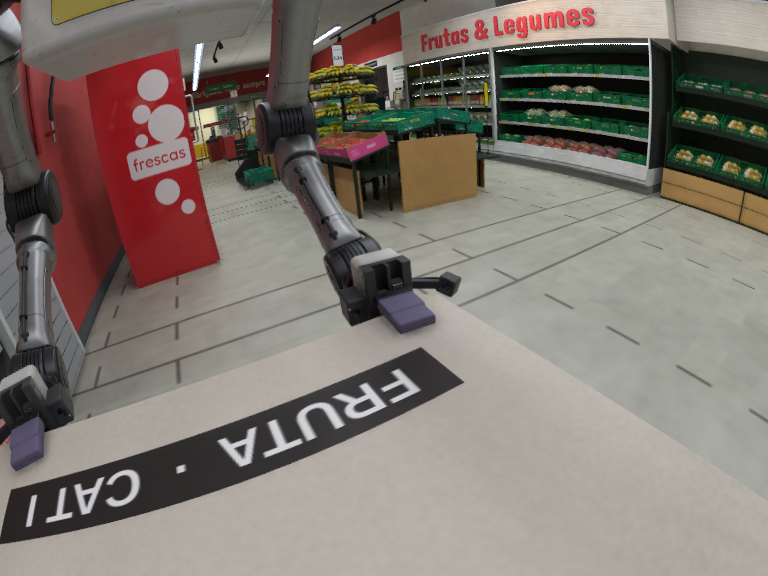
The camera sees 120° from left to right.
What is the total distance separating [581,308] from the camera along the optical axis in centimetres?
166.9

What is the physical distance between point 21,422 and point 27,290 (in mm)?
231

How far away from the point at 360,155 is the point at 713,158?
4.058 meters

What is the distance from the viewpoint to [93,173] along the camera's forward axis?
2596mm

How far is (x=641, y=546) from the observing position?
0.124 metres

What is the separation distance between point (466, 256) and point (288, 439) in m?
2.208

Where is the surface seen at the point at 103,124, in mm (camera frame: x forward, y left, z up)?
(1839, 1937, 1129)

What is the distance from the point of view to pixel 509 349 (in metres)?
0.298

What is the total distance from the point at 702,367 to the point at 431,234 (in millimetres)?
2042

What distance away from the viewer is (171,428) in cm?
24.3

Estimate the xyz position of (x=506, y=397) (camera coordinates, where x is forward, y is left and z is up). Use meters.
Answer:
(0.248, -0.089, -0.079)

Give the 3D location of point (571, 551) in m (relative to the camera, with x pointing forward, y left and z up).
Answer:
(0.135, -0.095, -0.134)

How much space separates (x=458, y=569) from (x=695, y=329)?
195.5 cm

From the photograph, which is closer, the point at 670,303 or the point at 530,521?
the point at 530,521

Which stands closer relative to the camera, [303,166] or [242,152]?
[303,166]

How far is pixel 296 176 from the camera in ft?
1.803

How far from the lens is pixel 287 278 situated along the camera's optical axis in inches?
89.98

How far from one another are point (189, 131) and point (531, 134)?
5354 mm

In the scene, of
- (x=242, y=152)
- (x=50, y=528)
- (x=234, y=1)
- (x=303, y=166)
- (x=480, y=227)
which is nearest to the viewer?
(x=50, y=528)

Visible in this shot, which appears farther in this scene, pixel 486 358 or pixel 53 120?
pixel 53 120

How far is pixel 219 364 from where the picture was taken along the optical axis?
154.2 centimetres

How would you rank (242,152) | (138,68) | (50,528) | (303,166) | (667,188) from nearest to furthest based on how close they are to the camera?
(50,528)
(303,166)
(138,68)
(667,188)
(242,152)

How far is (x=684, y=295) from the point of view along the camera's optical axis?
1.637 meters
